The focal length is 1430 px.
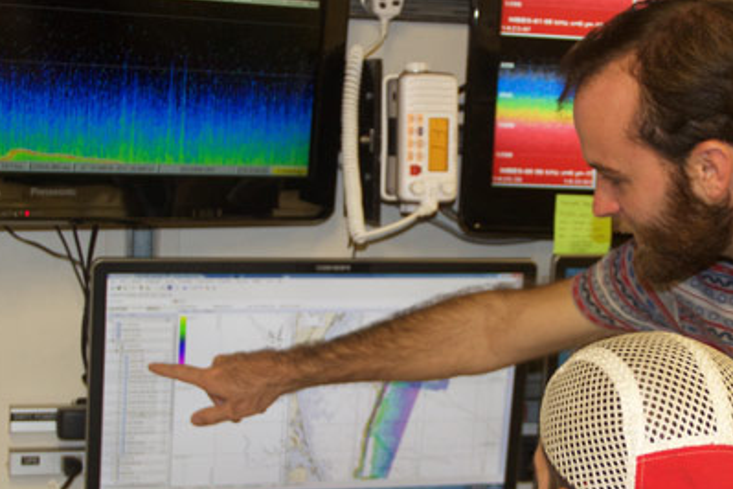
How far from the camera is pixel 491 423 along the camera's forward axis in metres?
2.28

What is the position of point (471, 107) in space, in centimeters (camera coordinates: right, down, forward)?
(17, -22, 226)

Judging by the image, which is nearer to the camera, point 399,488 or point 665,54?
point 665,54

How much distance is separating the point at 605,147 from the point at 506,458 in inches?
29.7

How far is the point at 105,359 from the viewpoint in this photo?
82.9 inches

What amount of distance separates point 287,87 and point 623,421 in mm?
1106

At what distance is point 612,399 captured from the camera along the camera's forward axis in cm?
118

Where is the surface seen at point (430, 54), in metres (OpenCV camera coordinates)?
(0.11, -0.31, 2.35)

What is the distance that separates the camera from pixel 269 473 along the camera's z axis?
2.20 m

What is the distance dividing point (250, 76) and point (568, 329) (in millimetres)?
596

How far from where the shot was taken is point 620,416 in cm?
117

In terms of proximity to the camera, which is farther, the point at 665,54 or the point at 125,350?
the point at 125,350

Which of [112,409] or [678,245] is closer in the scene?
[678,245]

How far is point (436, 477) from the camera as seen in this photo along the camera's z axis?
2.28 m

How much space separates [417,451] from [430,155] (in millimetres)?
467

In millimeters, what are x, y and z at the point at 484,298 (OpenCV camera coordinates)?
(171, 79, 2080)

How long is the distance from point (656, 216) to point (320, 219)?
691 mm

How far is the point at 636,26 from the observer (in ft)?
5.66

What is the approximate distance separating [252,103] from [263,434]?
50 centimetres

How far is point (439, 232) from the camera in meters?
2.39

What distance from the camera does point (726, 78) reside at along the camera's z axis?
165cm
